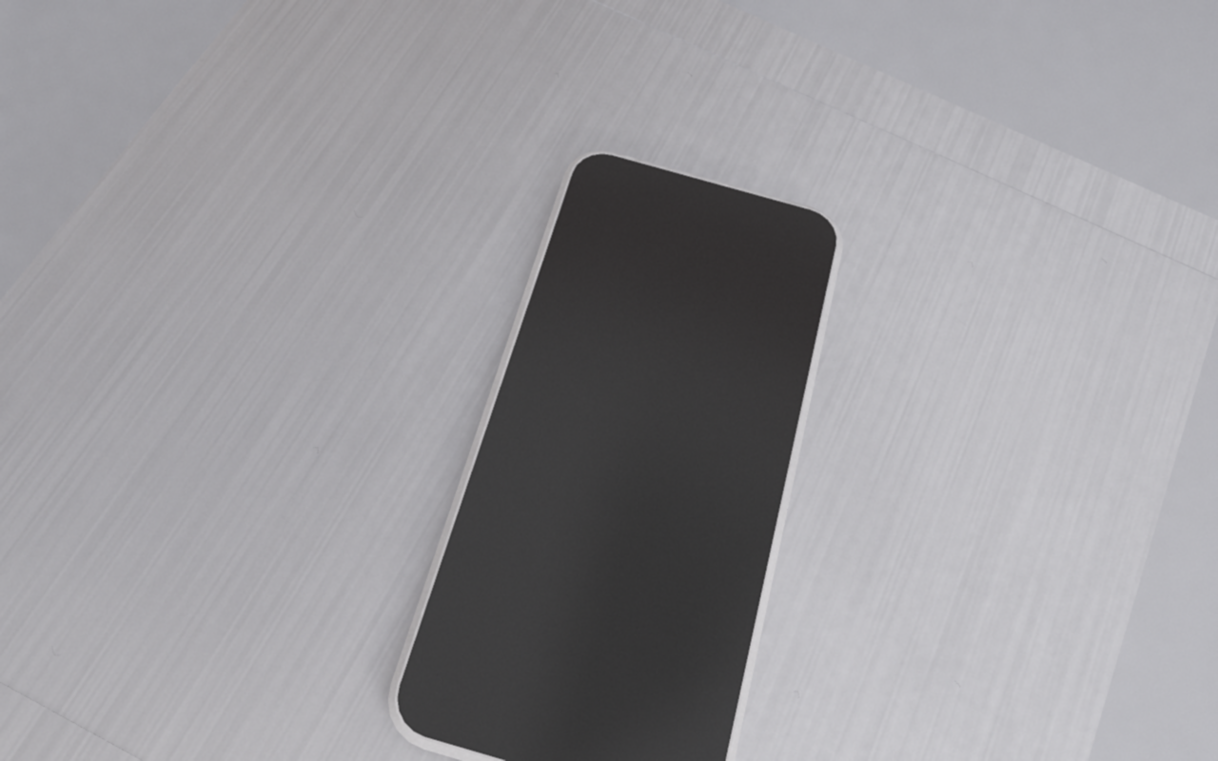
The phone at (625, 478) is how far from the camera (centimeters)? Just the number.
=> 24.5
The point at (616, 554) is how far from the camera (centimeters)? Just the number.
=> 23.8
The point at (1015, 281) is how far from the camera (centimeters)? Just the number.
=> 28.3
